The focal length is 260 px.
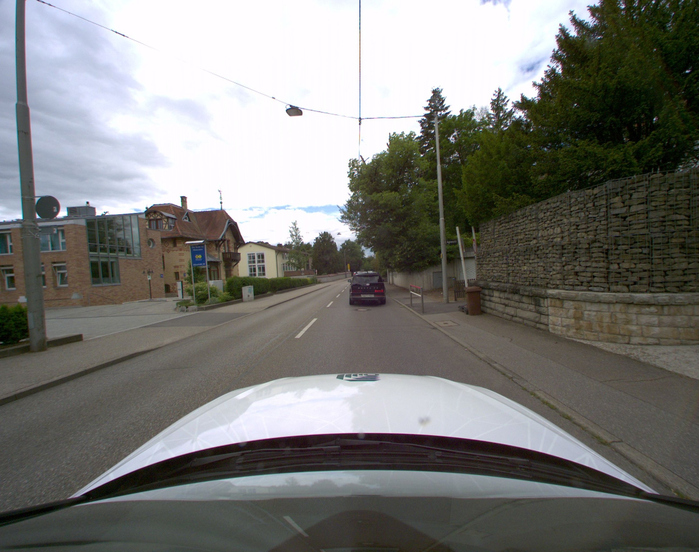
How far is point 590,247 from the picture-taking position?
503cm

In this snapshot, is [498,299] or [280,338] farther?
[498,299]

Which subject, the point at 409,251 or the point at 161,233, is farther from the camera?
the point at 161,233

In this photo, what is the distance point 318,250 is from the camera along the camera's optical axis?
243 ft

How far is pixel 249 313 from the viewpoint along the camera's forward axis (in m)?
13.0

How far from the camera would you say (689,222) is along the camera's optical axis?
4.38m

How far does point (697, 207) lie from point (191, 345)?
35.1ft

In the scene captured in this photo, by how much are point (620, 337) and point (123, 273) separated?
28.4 m

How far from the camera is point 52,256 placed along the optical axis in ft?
58.3

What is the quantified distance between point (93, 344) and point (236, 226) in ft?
102

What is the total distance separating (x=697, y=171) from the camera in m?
4.33

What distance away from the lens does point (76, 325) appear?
11605 millimetres

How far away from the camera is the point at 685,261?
4287 millimetres

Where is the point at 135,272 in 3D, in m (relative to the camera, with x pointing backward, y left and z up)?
(-22.08, 18.49, 0.18)

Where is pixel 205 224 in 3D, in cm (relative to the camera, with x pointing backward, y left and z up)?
(-3359, 1912, 628)

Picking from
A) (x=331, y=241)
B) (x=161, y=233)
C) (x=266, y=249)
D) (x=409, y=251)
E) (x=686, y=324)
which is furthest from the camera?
(x=331, y=241)

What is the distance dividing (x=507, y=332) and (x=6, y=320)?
39.8ft

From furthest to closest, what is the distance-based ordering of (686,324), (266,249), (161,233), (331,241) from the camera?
(331,241) > (266,249) > (161,233) > (686,324)

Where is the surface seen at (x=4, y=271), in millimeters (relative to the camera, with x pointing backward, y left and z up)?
(-17975, 24018, 224)

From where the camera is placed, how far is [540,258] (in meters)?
6.16

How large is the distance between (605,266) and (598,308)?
0.77 meters

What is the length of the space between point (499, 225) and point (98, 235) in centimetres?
2576
